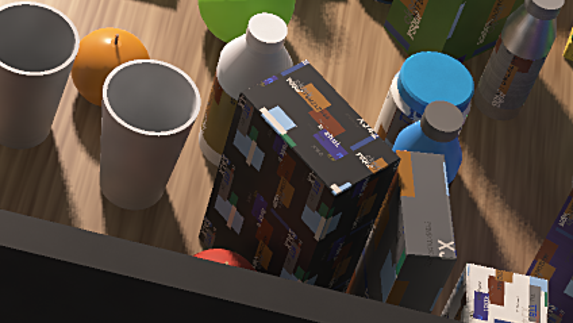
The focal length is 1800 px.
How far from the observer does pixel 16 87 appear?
53.06 inches

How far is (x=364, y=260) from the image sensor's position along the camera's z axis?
1342mm

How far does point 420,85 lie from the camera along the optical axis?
142.0 cm

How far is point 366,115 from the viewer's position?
1.517m

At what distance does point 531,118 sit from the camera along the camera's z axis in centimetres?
155.5

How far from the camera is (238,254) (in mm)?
1334
